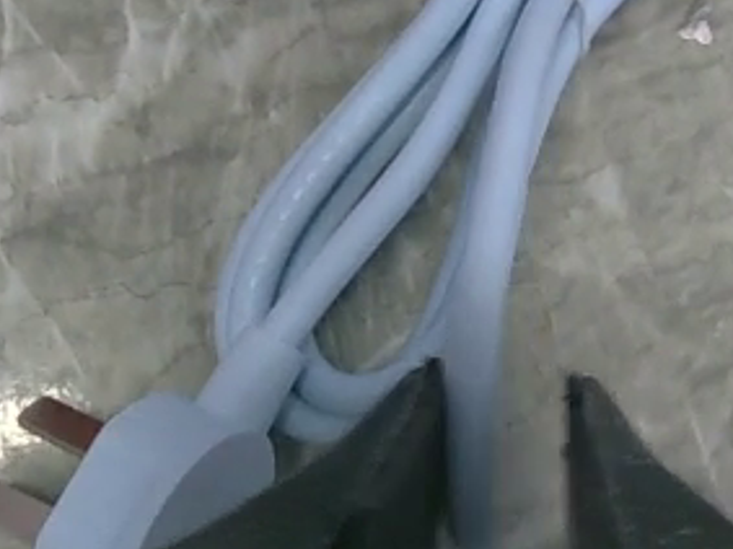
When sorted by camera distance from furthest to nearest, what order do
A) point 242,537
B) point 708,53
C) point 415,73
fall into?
point 708,53, point 415,73, point 242,537

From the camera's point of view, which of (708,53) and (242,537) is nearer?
(242,537)

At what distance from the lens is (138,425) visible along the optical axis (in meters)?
0.147

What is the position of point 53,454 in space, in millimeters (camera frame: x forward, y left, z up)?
(176, 50, -29)

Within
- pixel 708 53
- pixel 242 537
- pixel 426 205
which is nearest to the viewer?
pixel 242 537

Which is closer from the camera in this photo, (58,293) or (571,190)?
(58,293)

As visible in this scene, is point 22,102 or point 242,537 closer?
point 242,537

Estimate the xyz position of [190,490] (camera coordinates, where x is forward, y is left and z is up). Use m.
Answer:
(0.143, 0.023, -0.029)

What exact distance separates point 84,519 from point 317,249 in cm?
5.8

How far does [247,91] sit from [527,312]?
67mm

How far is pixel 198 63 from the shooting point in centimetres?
19.3

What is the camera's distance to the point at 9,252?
7.10 inches

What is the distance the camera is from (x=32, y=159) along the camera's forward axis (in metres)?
0.184

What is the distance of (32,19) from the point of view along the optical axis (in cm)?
18.8

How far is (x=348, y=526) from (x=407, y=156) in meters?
0.091

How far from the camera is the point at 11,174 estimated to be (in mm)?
183

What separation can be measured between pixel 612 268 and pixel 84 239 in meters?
0.100

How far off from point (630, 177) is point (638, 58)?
0.027 metres

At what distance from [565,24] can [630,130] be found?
4.0cm

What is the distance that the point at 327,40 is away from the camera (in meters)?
0.199

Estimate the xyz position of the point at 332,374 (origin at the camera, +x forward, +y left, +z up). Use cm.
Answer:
(18.1, 0.5, -1.7)

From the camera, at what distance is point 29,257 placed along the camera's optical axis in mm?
181

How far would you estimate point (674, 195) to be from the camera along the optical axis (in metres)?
0.210
